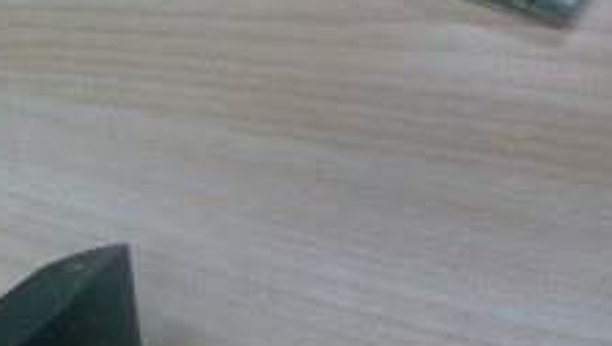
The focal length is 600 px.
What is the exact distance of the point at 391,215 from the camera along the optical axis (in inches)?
4.31

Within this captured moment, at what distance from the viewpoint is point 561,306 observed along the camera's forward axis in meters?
0.097

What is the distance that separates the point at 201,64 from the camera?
133 mm

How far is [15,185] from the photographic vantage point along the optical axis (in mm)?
121

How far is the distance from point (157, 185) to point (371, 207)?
4.1cm

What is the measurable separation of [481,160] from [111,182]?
0.071 meters

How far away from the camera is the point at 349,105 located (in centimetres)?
12.4

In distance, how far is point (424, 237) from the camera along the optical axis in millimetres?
107

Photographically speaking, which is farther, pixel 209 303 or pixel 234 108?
pixel 234 108

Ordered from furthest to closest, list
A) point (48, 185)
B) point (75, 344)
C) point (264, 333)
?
1. point (48, 185)
2. point (264, 333)
3. point (75, 344)

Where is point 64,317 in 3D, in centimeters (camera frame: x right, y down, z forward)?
(-2.6, 1.6, 6.8)

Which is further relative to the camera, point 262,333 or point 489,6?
point 489,6

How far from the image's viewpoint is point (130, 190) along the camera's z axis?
0.386 ft

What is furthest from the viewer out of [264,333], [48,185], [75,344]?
[48,185]

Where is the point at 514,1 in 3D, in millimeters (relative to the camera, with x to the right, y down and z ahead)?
(48, -39, 135)

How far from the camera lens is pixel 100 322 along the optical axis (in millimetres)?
74

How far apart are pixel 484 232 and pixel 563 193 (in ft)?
0.059

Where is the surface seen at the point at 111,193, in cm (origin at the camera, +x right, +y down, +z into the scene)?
(-3.6, 0.4, 11.8)

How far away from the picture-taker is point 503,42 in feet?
0.425

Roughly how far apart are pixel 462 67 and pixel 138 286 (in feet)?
0.257

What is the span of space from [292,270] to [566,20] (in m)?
0.084

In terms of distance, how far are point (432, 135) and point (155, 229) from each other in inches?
2.20

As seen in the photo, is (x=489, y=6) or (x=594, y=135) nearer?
(x=594, y=135)
